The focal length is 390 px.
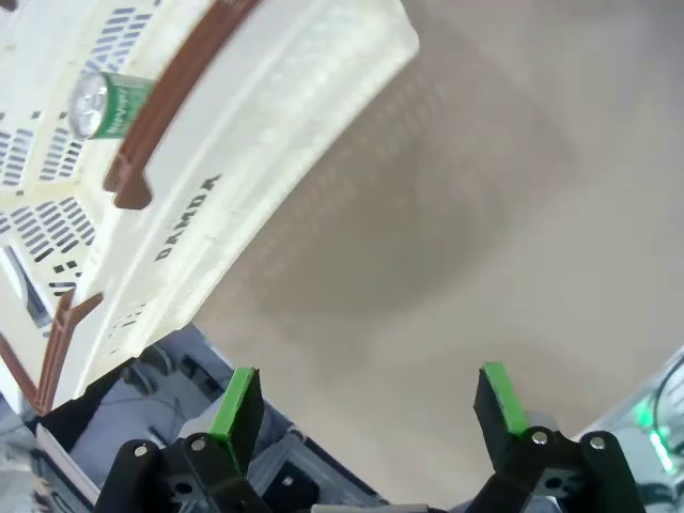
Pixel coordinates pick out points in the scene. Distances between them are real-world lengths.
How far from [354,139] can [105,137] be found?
0.196 meters

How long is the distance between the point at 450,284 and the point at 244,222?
0.580ft

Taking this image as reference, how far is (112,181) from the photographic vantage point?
137 millimetres

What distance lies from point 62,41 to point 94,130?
0.432 ft

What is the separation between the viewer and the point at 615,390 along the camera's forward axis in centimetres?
28.3

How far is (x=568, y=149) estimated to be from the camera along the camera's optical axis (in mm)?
253

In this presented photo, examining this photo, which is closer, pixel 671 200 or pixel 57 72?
pixel 671 200

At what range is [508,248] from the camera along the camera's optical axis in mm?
288

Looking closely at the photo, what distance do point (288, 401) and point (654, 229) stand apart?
391 millimetres

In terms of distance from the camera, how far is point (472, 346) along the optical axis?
318mm

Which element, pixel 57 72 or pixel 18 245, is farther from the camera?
pixel 18 245

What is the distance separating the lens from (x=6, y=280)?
0.877ft

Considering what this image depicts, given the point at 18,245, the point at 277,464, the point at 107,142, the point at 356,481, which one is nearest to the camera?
the point at 18,245

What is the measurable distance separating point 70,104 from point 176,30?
0.520 feet

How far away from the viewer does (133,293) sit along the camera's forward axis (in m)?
0.222

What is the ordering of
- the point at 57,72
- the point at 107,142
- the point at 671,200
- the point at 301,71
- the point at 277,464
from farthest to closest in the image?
the point at 277,464, the point at 107,142, the point at 57,72, the point at 671,200, the point at 301,71

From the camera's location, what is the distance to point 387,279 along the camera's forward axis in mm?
326

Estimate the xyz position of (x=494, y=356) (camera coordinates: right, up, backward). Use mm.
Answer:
(134, -81, -314)

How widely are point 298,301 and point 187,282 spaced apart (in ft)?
0.343

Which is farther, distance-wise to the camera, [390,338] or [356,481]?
[356,481]

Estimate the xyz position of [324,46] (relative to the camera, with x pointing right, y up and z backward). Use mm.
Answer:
(-8, 110, -175)

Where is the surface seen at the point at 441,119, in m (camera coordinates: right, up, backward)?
(0.079, 0.112, -0.279)

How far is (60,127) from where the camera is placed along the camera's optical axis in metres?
0.323
